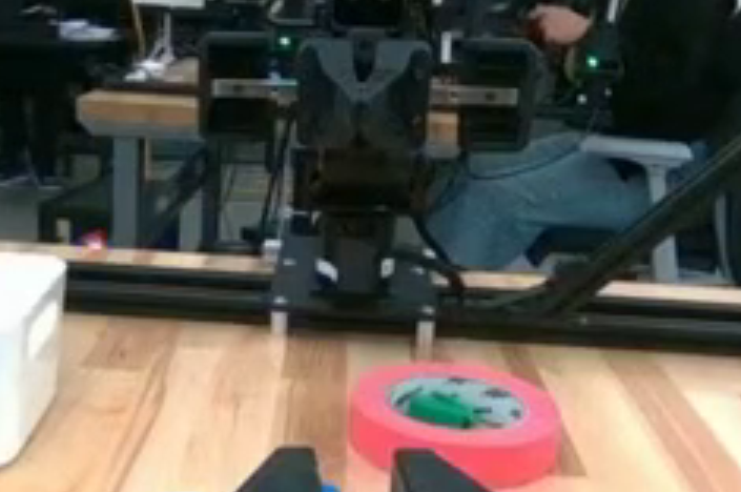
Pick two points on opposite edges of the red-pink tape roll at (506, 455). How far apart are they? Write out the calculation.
Physical size ≈ 11.6 cm
Opposite edges: (350, 400), (560, 443)
Size in pixels = √((560 − 350)² + (443 − 400)²) = 214 px
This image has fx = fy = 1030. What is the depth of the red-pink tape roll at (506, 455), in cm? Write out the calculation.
Distance from the camera = focal length × physical size / size in pixels = 1030 × 11.6 / 214 = 55.8 cm
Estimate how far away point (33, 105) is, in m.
4.062
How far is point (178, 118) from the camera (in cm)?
198.9
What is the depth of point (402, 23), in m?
0.589
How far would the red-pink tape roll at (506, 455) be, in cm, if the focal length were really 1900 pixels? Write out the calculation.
Distance from the camera = focal length × physical size / size in pixels = 1900 × 11.6 / 214 = 103.0 cm
